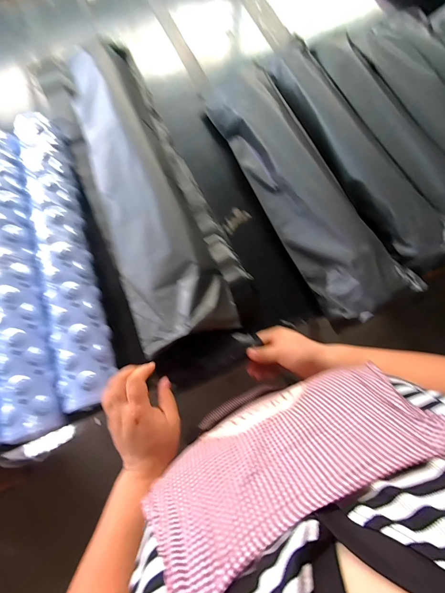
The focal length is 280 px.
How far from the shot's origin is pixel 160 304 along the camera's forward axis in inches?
17.85

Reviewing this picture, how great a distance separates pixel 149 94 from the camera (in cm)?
74.3

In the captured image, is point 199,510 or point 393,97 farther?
point 393,97

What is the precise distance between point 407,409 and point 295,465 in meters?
0.108

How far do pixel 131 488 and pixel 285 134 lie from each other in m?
0.666

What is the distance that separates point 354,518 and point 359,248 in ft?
1.415

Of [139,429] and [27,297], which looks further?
[27,297]

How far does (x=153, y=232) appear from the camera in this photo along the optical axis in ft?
1.614

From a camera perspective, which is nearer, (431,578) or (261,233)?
(431,578)

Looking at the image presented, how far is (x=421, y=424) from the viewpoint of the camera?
22.4 centimetres

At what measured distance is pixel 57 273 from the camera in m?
0.493

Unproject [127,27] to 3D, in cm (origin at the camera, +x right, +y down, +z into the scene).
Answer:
(-28.5, -81.0, 85.8)

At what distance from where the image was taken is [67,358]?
451 mm

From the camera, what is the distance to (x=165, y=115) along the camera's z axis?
730 mm

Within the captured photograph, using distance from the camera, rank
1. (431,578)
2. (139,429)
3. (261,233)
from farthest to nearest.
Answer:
(261,233)
(139,429)
(431,578)

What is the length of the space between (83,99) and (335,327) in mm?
719

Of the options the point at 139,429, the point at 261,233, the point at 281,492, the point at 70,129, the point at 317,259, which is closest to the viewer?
the point at 281,492

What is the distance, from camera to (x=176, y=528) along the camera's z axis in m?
0.216

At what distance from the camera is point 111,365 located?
47.0cm

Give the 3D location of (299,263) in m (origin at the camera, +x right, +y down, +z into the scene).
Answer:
(0.151, -0.064, 0.559)

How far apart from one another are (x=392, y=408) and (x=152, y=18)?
118.9 centimetres

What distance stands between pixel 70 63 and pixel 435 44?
86.8 centimetres

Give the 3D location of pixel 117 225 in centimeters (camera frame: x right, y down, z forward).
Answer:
(-19.3, -13.0, 52.3)
